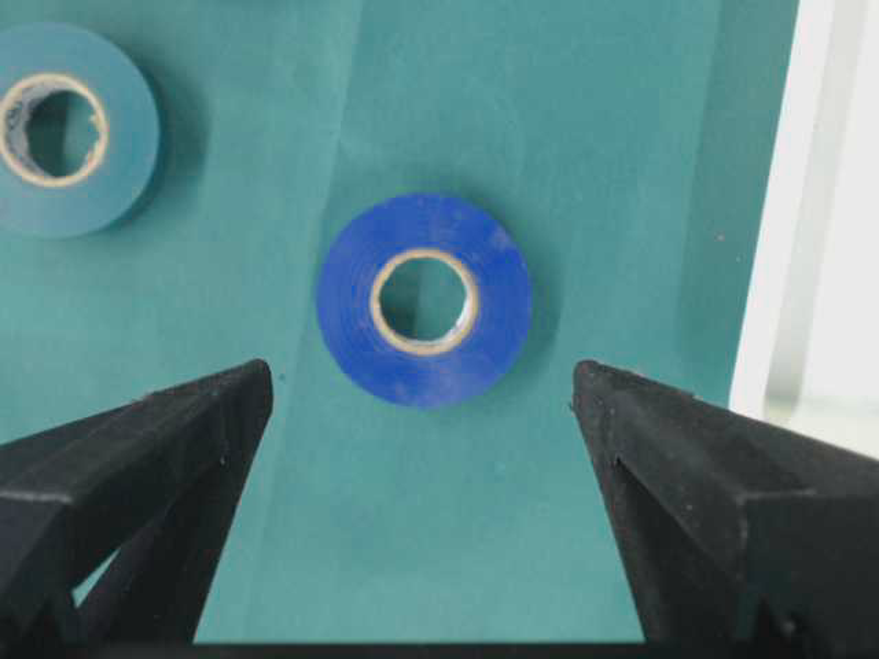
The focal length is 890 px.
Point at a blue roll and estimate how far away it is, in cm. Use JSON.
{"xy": [423, 298], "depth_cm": 31.2}
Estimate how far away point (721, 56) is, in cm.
30.7
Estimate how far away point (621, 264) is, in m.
0.317
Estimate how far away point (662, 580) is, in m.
0.119
